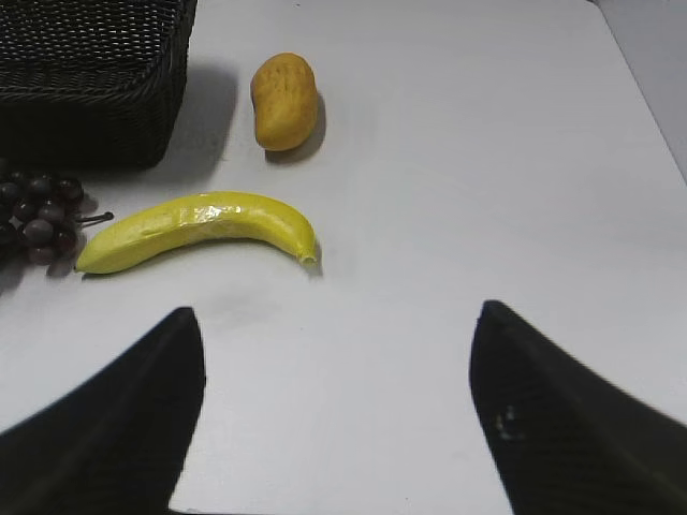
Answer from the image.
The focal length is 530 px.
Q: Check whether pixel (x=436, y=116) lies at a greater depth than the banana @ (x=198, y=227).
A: yes
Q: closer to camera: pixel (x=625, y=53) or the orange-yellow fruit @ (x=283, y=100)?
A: the orange-yellow fruit @ (x=283, y=100)
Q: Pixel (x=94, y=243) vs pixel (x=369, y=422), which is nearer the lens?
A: pixel (x=369, y=422)
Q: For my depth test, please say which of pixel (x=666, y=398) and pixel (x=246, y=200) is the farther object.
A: pixel (x=246, y=200)
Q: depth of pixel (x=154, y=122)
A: 16.1in
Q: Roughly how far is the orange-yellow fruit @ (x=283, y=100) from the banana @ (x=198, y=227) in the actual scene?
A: 5.1in
